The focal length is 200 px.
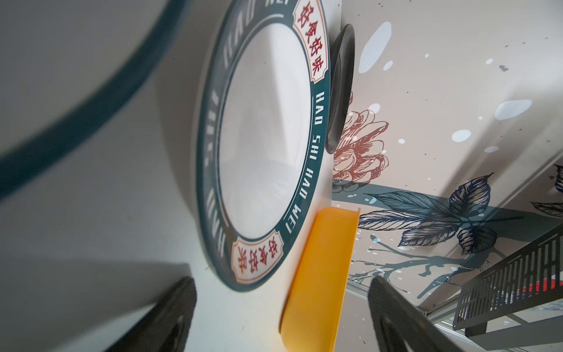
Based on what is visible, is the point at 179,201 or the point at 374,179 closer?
the point at 179,201

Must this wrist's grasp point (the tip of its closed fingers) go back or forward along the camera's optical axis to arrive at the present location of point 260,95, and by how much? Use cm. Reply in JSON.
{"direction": "forward", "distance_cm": 2.7}

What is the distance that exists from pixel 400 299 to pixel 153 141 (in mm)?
105

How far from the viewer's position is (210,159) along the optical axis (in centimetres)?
7.2

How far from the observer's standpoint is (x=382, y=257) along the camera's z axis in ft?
2.267

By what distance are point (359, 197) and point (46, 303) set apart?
54.3cm

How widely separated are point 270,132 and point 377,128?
0.298 metres

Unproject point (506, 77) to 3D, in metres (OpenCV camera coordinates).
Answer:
(0.290, -0.113, 0.253)

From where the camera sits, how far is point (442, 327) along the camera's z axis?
0.782 m

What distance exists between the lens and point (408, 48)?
0.883ft

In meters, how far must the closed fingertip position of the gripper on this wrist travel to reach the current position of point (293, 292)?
0.220

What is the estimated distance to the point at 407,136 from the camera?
0.358 m

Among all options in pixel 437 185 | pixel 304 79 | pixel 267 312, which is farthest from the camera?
pixel 437 185

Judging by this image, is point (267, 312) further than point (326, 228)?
No

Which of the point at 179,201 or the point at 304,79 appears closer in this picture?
the point at 179,201

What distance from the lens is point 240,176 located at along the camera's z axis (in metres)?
0.117

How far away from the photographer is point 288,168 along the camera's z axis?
7.22 inches

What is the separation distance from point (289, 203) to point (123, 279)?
0.137m

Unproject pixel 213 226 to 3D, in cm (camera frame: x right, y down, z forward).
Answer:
(-2.7, 2.1, 8.0)

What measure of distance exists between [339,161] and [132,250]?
43.3 cm

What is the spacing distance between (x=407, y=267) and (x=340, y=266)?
0.547m

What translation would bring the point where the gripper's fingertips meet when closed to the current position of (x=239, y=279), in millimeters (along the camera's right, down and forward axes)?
(-20, 2, 9)

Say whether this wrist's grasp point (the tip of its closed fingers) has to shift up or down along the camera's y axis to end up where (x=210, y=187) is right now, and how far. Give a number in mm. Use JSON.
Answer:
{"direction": "up", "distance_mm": 45}

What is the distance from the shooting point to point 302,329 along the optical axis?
252 millimetres

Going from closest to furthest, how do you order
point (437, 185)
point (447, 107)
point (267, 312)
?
point (267, 312), point (447, 107), point (437, 185)

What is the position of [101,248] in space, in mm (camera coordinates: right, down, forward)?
(-53, 21, 59)

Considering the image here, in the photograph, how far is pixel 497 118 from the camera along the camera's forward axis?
11.35 inches
